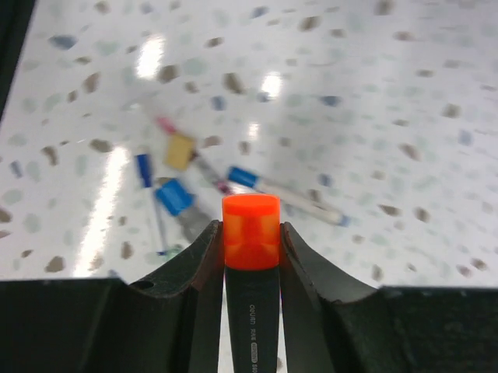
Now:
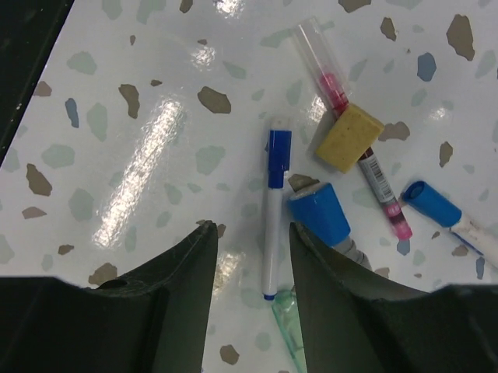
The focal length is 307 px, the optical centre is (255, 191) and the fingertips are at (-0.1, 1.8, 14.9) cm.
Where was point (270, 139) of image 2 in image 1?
[138, 160]
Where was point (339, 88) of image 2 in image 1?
[171, 124]
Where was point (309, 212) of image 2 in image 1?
[163, 196]
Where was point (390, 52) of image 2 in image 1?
[195, 99]
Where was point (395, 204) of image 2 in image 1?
[220, 182]
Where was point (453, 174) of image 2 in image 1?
[254, 158]
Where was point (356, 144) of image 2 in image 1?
[181, 153]
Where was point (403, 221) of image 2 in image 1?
[228, 190]
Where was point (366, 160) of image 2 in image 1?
[196, 161]
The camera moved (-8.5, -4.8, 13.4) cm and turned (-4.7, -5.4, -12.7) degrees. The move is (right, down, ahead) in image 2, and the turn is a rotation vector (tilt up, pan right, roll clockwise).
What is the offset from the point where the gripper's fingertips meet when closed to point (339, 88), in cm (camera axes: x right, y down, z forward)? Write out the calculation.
Match in image 1: (171, 124)
Lens distortion: small
Without the rotation = (171, 124) rotated by (4.7, 5.4, 12.7) degrees = (219, 85)
Parallax in x = 219 - 339 = -120 px
Pixels from centre = 219 - 255 = -36 px
Depth = (focal length * move right - pixels from centre * move ahead) / parallax = (307 * (-8.5) - (-36) * 13.4) / (-120) = (-2609.5 - (-482.4)) / (-120) = -2127.1 / (-120) = 17.7 cm
Right of the camera = (x - centre x) * depth / focal length = (339 - 255) * 17.7 / 307 = 4.8 cm
Down from the camera = (y - centre y) * depth / focal length = (88 - 191) * 17.7 / 307 = -5.9 cm
Offset = (right, down, depth) - fingertips = (4.8, -5.9, 17.7) - (-0.1, 1.8, 14.9) = (4.9, -7.7, 2.8) cm
Between the fingers? no
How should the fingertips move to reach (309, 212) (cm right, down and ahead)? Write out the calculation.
Match in image 1: (163, 196)
Lens distortion: small
Without the rotation = (163, 196) rotated by (4.7, 5.4, 12.7) degrees = (197, 154)
Parallax in x = 197 - 309 = -112 px
Pixels from centre = 197 - 255 = -58 px
Depth = (focal length * move right - pixels from centre * move ahead) / parallax = (307 * (-8.5) - (-58) * 13.4) / (-112) = (-2609.5 - (-777.2)) / (-112) = -1832.3 / (-112) = 16.4 cm
Right of the camera = (x - centre x) * depth / focal length = (309 - 255) * 16.4 / 307 = 2.9 cm
Down from the camera = (y - centre y) * depth / focal length = (212 - 191) * 16.4 / 307 = 1.1 cm
Offset = (right, down, depth) - fingertips = (2.9, 1.1, 16.4) - (-0.1, 1.8, 14.9) = (3.0, -0.7, 1.5) cm
Between the fingers? maybe
